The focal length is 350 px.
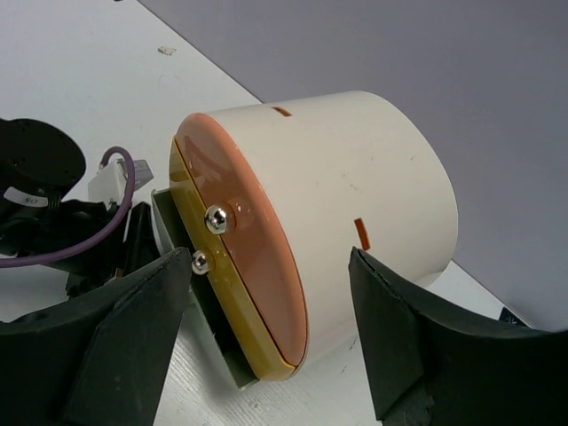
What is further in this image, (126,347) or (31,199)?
(31,199)

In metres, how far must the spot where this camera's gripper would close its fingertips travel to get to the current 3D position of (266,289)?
0.081

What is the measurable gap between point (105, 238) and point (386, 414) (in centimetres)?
26.6

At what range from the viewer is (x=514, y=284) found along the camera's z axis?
52.0 centimetres

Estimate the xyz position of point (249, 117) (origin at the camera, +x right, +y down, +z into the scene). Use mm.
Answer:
(-25, -72, 250)

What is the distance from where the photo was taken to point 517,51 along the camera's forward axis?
35.7cm

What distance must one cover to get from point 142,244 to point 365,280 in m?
0.265

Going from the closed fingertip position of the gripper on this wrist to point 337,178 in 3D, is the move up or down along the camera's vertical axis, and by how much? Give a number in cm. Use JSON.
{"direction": "up", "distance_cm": 4.3}

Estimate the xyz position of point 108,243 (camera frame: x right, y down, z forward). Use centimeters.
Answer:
(-15.3, 2.2, 30.0)

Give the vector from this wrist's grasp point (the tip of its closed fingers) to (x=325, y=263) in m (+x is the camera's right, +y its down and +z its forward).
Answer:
(0.032, 0.011, 0.067)

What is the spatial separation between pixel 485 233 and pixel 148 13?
2.334 ft

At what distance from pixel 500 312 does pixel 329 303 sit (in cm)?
45.1

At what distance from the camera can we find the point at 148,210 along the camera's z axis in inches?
14.07

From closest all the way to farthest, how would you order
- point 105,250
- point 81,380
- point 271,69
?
point 81,380
point 105,250
point 271,69

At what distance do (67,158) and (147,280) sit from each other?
0.687 ft

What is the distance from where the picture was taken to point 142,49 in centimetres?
60.9

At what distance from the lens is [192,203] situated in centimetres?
28.8

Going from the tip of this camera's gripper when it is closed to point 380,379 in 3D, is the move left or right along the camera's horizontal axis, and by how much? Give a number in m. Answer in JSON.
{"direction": "right", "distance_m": 0.036}

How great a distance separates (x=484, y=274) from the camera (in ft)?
1.779

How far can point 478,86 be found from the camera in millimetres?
398

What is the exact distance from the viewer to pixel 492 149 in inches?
16.90

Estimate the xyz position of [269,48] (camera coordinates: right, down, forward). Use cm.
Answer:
(-2.4, -26.9, 54.8)

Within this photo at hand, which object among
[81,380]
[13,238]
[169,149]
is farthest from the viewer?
[169,149]

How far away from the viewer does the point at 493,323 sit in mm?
76

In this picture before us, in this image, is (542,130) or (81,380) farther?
(542,130)

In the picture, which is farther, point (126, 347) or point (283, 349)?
point (283, 349)

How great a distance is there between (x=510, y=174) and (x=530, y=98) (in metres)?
0.097
